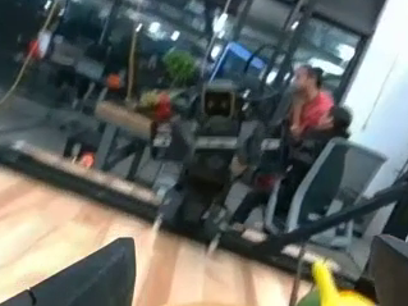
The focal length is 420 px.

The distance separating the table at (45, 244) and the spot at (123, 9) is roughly 15 ft.
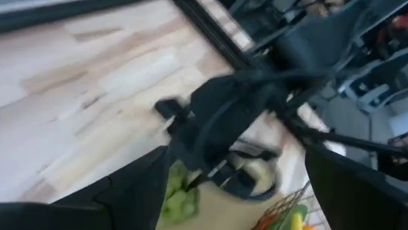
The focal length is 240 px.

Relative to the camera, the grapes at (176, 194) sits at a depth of 1 ft.
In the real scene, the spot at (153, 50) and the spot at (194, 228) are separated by 1 ft, point to point.
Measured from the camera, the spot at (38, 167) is 1 ft away.
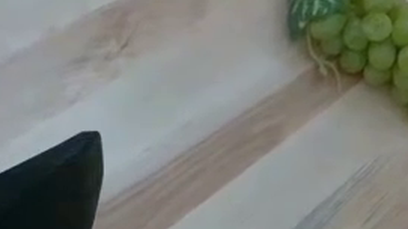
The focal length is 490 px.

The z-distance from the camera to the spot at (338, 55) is 1 ft.
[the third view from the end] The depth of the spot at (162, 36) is 15 ft.
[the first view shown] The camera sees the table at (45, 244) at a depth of 2 ft.
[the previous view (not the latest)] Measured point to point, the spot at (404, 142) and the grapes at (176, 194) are 11 ft apart.
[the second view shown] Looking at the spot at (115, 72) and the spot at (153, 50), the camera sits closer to the spot at (115, 72).
